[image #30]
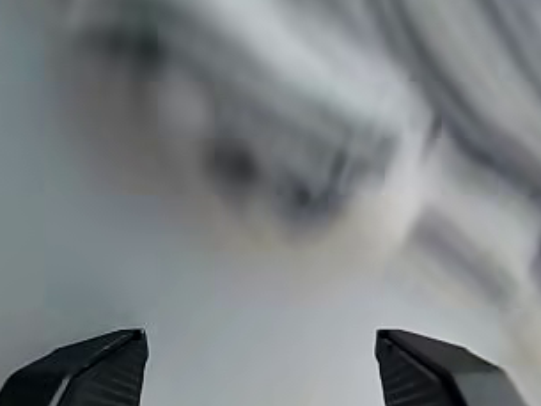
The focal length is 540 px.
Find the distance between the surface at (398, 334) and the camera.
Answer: roughly 0.086 m
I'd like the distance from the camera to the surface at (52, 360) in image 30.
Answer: roughly 0.071 m
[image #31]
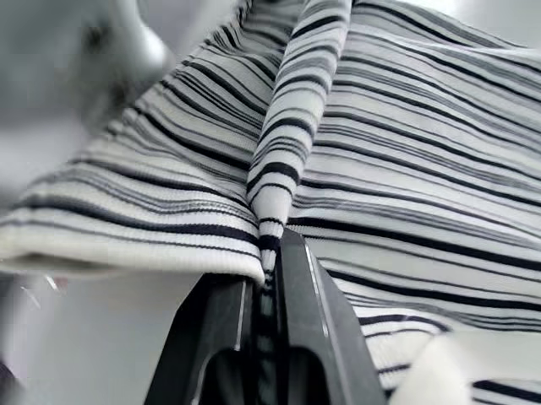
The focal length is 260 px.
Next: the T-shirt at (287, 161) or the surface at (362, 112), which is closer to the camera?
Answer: the T-shirt at (287, 161)
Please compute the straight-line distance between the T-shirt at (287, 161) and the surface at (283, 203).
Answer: roughly 0.015 m
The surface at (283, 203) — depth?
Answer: roughly 0.078 m
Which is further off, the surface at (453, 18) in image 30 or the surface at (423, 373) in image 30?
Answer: the surface at (453, 18) in image 30
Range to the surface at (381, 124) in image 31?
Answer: roughly 0.117 m
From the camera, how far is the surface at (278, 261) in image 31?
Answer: roughly 0.066 m
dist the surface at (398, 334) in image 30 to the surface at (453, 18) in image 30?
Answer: roughly 0.089 m
